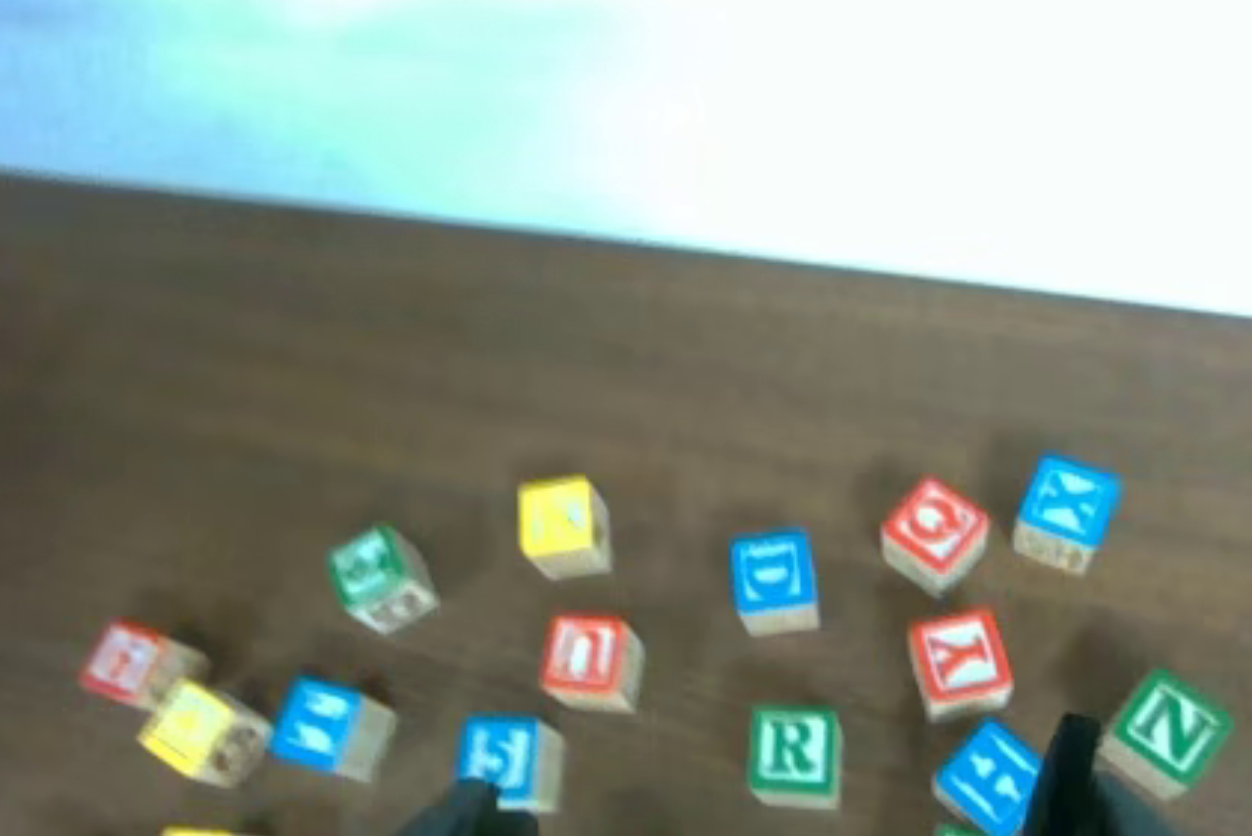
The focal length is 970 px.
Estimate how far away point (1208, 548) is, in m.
0.381
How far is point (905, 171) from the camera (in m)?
0.404
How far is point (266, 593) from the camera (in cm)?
44.7
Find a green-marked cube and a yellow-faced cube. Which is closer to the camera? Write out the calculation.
Green-marked cube: at (792, 733), depth: about 34.7 cm
Yellow-faced cube: at (560, 504), depth: about 40.5 cm
Comparison: 34.7 < 40.5
Answer: green-marked cube
